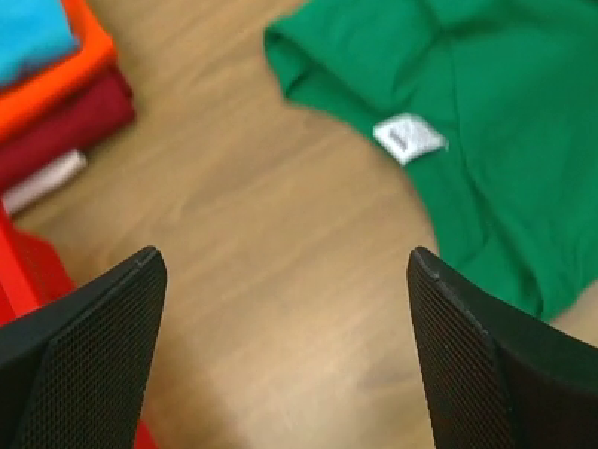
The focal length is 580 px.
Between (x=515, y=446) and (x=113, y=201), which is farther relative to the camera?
(x=113, y=201)

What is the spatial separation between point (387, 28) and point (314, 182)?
10.2 centimetres

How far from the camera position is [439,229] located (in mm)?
318

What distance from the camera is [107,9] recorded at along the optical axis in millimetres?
421

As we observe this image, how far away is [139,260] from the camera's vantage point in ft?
0.441

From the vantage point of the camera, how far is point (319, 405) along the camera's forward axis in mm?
318

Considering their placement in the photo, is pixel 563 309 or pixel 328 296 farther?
pixel 328 296

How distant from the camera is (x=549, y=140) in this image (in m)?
0.312

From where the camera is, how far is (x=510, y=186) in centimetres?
31.2

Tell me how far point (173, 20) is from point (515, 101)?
238 mm

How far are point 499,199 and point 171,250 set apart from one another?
19.5cm

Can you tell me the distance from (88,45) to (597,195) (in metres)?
0.308

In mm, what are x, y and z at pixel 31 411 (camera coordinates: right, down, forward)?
(-37, 26, 82)

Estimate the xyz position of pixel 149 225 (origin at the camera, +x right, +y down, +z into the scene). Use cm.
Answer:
(-9.4, 0.0, 37.0)

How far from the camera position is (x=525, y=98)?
320 millimetres

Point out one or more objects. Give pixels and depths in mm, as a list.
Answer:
- dark red t-shirt (73, 130): 367 mm
- small white neck label (408, 137): 322 mm

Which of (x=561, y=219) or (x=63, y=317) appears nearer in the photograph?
(x=63, y=317)

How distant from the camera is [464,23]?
1.081 feet
